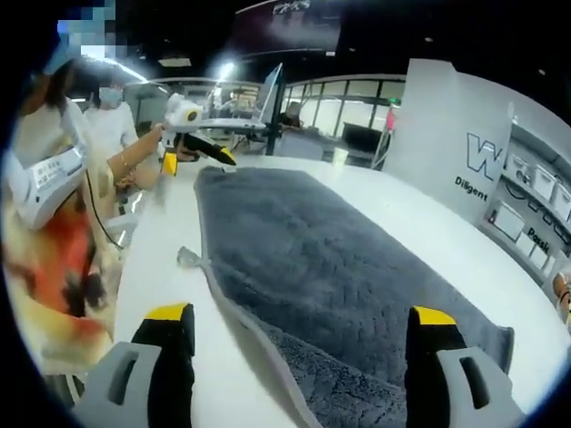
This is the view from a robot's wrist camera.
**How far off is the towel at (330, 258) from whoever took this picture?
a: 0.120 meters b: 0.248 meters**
b: 0.248 meters

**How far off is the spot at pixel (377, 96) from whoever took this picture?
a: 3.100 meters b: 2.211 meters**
a: 3.100 meters

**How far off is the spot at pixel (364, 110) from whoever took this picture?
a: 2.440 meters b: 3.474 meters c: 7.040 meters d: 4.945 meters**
b: 3.474 meters

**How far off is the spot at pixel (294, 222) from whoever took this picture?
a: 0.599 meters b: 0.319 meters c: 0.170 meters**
b: 0.319 meters

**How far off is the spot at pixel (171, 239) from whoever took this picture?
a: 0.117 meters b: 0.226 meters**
b: 0.226 meters

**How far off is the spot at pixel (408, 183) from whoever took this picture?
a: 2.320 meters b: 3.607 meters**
a: 2.320 meters

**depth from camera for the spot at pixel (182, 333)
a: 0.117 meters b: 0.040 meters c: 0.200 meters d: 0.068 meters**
d: 0.068 meters

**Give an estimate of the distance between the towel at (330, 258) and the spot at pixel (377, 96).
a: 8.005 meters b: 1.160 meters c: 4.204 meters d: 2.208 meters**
c: 4.204 meters

